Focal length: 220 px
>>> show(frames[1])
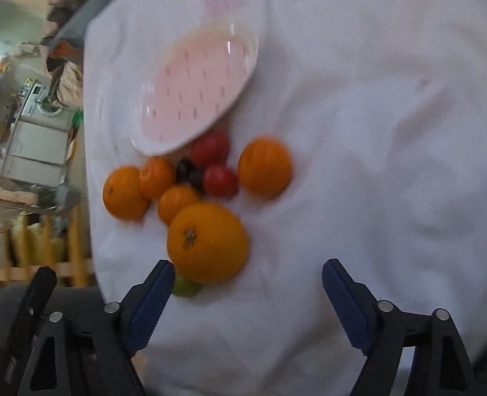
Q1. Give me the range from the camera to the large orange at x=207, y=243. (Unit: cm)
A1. 14.2cm

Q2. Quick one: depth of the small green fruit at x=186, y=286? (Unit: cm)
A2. 16.6cm

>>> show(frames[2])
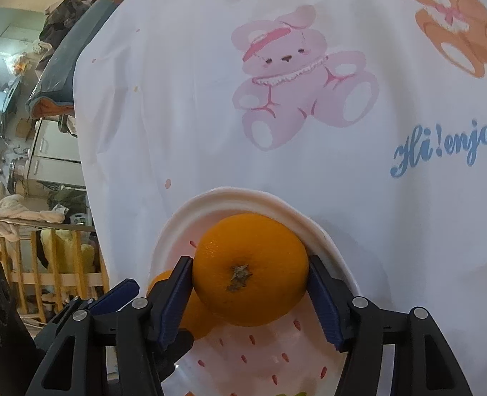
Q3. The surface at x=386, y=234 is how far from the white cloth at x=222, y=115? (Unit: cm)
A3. 15.5cm

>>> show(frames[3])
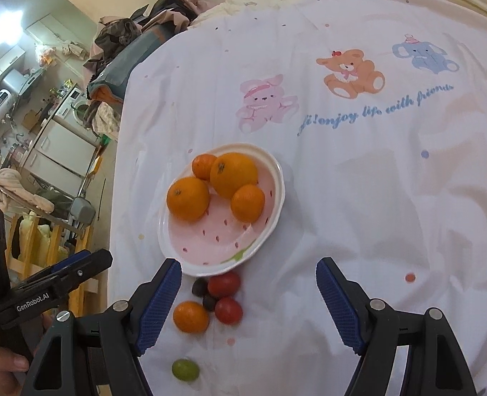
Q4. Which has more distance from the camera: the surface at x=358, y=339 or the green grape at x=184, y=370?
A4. the green grape at x=184, y=370

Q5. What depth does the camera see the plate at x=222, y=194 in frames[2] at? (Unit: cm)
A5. 15.4cm

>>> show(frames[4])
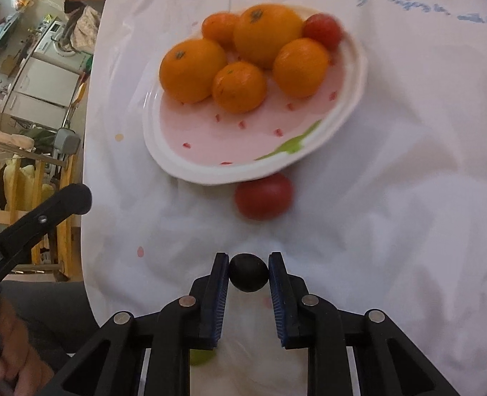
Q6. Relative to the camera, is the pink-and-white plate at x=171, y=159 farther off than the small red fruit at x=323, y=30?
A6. yes

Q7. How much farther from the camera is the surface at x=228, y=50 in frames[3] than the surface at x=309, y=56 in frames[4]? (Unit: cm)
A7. 34.8cm

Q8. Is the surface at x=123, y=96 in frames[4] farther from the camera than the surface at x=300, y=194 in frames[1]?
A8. yes

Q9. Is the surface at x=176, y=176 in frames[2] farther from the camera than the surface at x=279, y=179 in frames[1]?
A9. yes

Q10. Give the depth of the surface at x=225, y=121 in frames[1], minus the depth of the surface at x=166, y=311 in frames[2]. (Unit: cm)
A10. 13.0cm

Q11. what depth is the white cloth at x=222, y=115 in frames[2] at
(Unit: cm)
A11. 18.1cm

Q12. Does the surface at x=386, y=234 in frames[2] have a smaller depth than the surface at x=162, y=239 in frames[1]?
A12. yes

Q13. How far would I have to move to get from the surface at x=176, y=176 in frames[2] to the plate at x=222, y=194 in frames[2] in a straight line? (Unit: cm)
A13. 7.7cm

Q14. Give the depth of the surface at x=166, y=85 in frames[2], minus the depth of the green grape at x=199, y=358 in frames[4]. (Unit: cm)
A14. 10.9cm

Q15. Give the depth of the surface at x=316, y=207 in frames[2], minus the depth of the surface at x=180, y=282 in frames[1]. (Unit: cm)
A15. -3.7cm

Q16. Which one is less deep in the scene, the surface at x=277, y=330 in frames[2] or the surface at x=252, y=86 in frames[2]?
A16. the surface at x=277, y=330 in frames[2]

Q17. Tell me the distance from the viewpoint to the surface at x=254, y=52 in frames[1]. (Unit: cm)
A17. 18.1cm

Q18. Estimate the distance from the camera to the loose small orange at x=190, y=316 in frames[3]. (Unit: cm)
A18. 22.2cm

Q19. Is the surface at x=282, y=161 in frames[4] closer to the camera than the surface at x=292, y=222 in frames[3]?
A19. yes

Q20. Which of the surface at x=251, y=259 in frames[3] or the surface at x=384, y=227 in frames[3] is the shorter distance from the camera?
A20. the surface at x=384, y=227 in frames[3]

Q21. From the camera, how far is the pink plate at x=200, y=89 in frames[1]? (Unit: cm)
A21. 24.0cm

